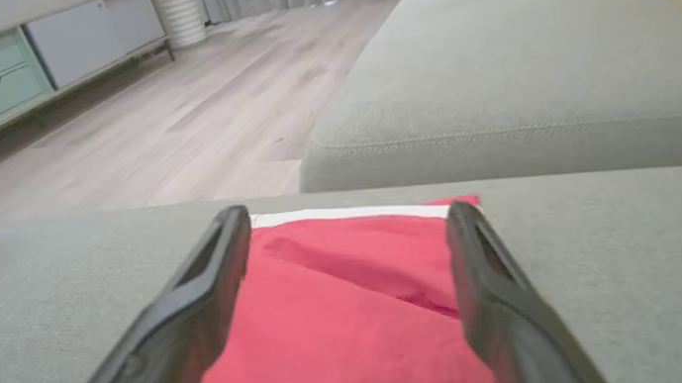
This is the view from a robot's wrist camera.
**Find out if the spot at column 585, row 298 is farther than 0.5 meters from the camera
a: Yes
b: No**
b

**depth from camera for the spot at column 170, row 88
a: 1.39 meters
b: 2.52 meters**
b

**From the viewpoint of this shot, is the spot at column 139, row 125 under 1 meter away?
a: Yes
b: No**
b

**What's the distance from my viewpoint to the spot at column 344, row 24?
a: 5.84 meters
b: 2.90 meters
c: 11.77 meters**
b

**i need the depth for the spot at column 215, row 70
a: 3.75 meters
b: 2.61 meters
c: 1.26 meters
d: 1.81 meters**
b

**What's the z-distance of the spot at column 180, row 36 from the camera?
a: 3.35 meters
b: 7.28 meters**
a

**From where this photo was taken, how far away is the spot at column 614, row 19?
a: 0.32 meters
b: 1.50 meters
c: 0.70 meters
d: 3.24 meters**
c

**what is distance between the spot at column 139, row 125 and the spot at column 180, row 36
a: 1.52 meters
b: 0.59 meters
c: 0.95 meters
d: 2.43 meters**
a

